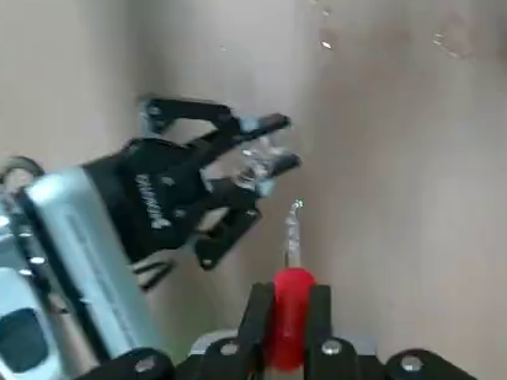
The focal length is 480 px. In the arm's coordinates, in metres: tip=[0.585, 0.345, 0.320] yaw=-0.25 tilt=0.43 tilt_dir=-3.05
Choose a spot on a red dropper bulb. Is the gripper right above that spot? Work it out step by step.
Red dropper bulb: at (287, 317)
Where the gripper would land: (447, 118)
Offset right in the picture ≈ 0.004 m
Offset up in the picture ≈ 0.006 m (measured parallel to the ground, though from here the point appears below the landing spot)
Picture right, in the arm's axes = (cos(yaw), sin(yaw)) = (cos(-0.25), sin(-0.25)) = (0.969, -0.247)
Picture up, in the arm's axes = (-sin(yaw), cos(yaw)) = (0.247, 0.969)
Move = offset right · picture right + offset up · picture up = 0.004 · (0.969, -0.247) + 0.006 · (0.247, 0.969) = (0.005, 0.005) m
Goal = tip + move = (0.585, 0.345) + (0.005, 0.005) = (0.590, 0.350) m
Distance to move = √(0.005² + 0.005²) = 0.007 m
Lined up (within 0.02 m)? 0.007 < 0.02, so yes
